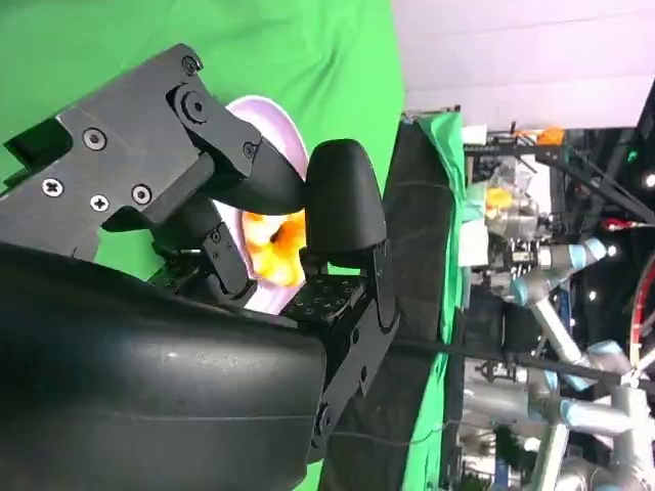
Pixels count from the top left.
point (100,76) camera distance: 20.9 cm.
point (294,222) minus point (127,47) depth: 16.0 cm.
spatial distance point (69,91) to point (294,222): 21.6 cm.
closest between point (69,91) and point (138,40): Point (69,91).
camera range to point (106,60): 21.2 cm.
